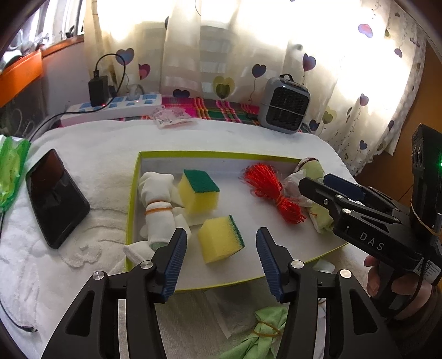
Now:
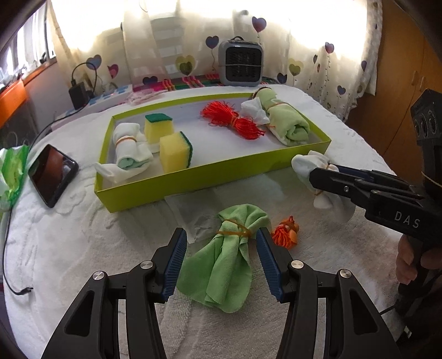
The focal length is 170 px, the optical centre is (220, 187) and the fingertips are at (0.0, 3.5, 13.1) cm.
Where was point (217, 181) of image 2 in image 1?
[257, 275]
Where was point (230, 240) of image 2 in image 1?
[264, 341]
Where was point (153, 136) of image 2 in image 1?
[194, 209]
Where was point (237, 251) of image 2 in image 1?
[268, 350]
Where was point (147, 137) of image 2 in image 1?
[185, 204]
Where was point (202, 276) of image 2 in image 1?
out of view
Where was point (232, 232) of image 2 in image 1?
[268, 334]
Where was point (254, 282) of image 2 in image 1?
out of view
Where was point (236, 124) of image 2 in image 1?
[282, 205]
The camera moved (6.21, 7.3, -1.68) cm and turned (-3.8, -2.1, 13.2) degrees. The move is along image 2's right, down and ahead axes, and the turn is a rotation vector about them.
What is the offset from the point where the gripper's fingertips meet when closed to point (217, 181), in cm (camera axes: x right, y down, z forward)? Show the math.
Match in image 1: (257, 275)
Lens distortion: too large to triangulate
Depth ≈ 16.4 cm
Right of the camera = (x - centre x) · depth / focal length = (217 - 220) · 16.4 / 170 = -0.3 cm
Down from the camera = (y - centre y) · depth / focal length = (181 - 187) · 16.4 / 170 = -0.6 cm
From the fingertips = (right, down, depth) - fingertips = (-0.3, -0.6, 16.4) - (0.0, 3.5, 13.1) = (-0.3, -4.1, 3.3) cm
Would the fingertips close on that exact spot? no
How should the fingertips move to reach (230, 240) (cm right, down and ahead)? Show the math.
Match in image 1: (264, 341)
Lens distortion: too large to triangulate
Depth ≈ 11.9 cm
Right of the camera = (x - centre x) · depth / focal length = (230 - 220) · 11.9 / 170 = 0.7 cm
Down from the camera = (y - centre y) · depth / focal length = (240 - 187) · 11.9 / 170 = 3.7 cm
From the fingertips = (right, down, depth) - fingertips = (0.7, 3.7, 11.9) - (0.0, 3.5, 13.1) = (0.7, 0.2, -1.2) cm
Would the fingertips close on that exact spot? yes
